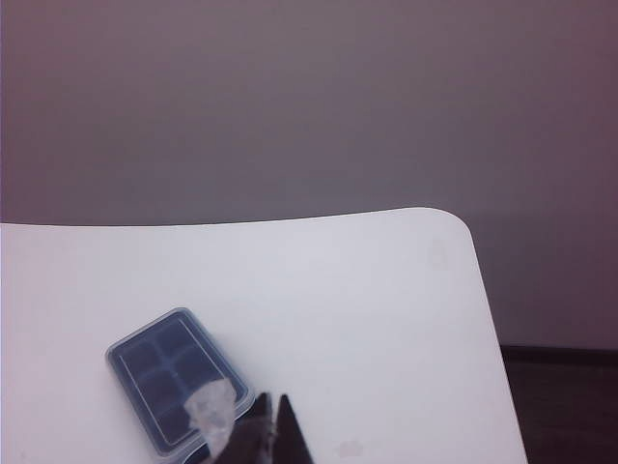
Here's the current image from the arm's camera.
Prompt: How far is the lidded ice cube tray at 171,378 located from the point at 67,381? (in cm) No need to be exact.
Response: 11 centimetres.

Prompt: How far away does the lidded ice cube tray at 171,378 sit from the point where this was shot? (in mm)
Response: 300 millimetres.

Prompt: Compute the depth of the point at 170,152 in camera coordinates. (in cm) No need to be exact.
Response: 85 centimetres.

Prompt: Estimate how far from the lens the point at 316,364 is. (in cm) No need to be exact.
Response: 34 centimetres.

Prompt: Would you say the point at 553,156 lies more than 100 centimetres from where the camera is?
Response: No.

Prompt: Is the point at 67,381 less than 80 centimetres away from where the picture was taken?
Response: Yes.

